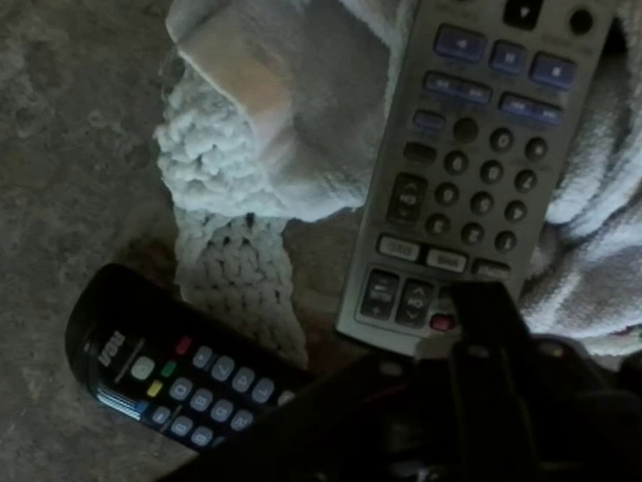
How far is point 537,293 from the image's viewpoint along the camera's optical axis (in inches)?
7.71

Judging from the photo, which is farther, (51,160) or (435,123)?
(51,160)

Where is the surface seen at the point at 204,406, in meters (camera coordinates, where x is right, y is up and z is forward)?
(-0.041, -0.059, 0.229)

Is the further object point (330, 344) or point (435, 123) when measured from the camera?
point (330, 344)

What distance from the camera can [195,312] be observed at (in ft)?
0.76

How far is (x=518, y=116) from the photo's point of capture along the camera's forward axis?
0.531 feet

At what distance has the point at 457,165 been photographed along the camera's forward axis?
165 mm

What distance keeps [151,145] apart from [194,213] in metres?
0.03

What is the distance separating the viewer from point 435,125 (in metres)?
0.16

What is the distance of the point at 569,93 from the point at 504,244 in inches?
1.69

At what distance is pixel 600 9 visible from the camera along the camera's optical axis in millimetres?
157

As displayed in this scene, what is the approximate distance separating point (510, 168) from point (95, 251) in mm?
162

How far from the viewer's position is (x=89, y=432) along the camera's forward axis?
0.28 m

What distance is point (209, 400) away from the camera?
229mm

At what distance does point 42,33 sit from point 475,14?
0.485 ft

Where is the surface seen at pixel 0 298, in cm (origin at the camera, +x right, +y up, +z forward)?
(-12.5, -2.3, 25.8)

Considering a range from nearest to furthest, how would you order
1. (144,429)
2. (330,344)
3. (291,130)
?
(291,130) → (330,344) → (144,429)

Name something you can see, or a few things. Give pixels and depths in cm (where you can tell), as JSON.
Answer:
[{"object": "black remote", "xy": [186, 376], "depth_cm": 22.6}, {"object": "red button", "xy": [443, 322]}, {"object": "grey remote control", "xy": [472, 178], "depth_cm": 16.5}]
